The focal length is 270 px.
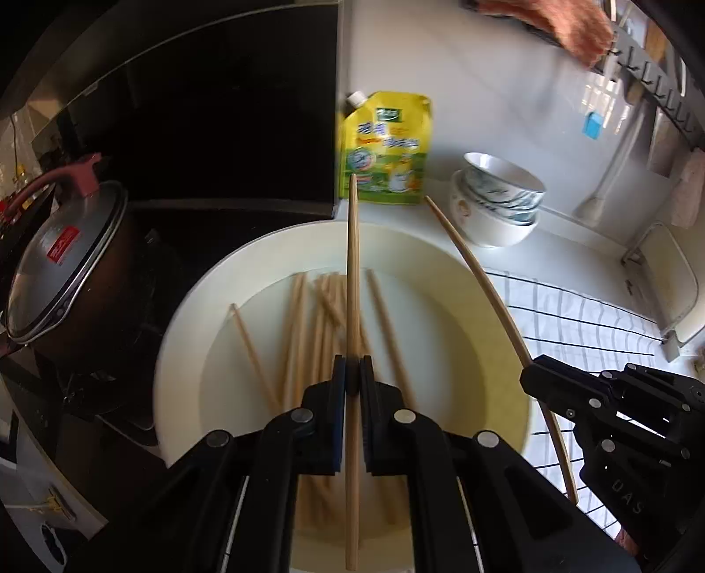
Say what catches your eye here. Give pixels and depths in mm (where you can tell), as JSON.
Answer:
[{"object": "wide cream bowl", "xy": [463, 282], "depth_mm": 237}, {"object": "lidded dark pot", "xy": [66, 265]}]

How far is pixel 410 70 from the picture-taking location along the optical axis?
264 mm

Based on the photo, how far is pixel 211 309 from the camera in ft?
0.732

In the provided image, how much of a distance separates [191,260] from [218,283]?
153 millimetres

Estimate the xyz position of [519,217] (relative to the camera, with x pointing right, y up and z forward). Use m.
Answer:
(0.209, 0.098, 0.281)

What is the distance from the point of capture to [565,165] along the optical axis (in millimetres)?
310

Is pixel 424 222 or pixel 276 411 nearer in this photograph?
pixel 276 411

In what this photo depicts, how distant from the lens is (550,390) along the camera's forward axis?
0.104 metres

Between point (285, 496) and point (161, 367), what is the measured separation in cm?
17.0

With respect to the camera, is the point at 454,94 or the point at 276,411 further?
the point at 454,94

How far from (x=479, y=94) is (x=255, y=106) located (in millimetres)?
303

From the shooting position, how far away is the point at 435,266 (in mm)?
253

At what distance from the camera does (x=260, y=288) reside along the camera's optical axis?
0.266m

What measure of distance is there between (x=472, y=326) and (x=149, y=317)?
31.8 cm

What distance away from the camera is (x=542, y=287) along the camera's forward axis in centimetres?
30.2

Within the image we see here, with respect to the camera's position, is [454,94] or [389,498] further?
[454,94]

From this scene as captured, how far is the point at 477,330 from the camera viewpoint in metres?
0.238

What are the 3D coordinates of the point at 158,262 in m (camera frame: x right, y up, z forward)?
(-0.217, 0.037, 0.245)
